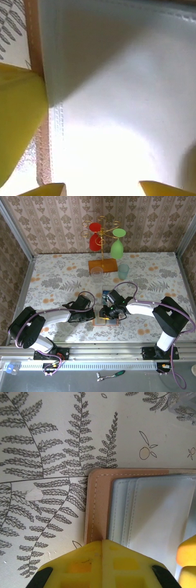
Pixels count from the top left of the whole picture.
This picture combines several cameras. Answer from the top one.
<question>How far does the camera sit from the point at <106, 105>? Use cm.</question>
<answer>Roughly 11.3 cm from the viewpoint.</answer>
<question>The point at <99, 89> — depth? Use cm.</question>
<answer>Maybe 11.2 cm.</answer>
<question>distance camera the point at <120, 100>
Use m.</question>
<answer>Approximately 0.108 m.</answer>
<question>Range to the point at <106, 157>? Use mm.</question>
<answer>The camera is 125 mm from the point at <106, 157>.</answer>
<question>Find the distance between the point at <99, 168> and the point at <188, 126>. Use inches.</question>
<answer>roughly 1.9 in</answer>
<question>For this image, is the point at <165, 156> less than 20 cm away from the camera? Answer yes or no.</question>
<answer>Yes</answer>
